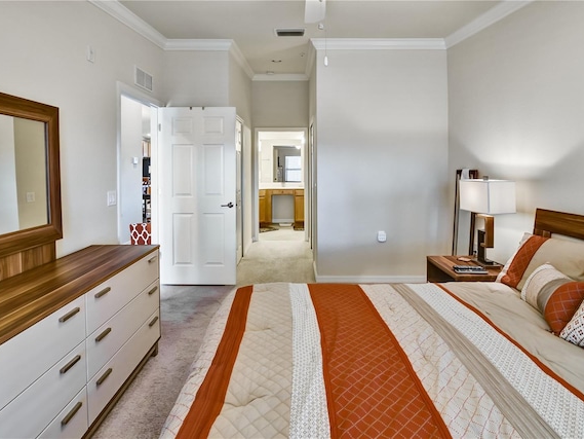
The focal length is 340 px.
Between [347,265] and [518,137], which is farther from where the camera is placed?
[347,265]

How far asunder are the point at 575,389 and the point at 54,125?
2.82m

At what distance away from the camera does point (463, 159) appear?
3.59 metres

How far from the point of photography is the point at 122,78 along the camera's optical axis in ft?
10.0

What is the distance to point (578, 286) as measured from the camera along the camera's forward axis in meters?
1.55

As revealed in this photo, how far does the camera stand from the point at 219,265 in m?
4.05

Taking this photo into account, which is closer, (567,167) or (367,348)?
(367,348)

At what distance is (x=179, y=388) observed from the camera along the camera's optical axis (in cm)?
212

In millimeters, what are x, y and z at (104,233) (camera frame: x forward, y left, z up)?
(2774, 1497, -115)

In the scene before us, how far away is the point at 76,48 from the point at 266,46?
7.63 feet

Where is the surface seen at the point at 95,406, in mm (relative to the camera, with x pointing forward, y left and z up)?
(1716, 966, -922)

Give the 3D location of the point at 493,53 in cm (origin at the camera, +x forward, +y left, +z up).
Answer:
(308, -182, 150)

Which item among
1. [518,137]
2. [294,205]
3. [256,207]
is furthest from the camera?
[294,205]

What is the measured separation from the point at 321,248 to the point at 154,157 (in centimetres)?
219

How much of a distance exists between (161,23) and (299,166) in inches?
246

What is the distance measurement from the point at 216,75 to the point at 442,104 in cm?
264

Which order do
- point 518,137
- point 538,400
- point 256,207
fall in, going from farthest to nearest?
point 256,207
point 518,137
point 538,400

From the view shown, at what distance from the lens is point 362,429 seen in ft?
2.94

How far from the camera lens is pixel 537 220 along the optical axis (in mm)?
2423

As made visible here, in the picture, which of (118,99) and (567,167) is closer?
(567,167)

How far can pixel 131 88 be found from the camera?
126 inches

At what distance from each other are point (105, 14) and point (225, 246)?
242 centimetres

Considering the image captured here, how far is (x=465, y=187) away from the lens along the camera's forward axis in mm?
2872
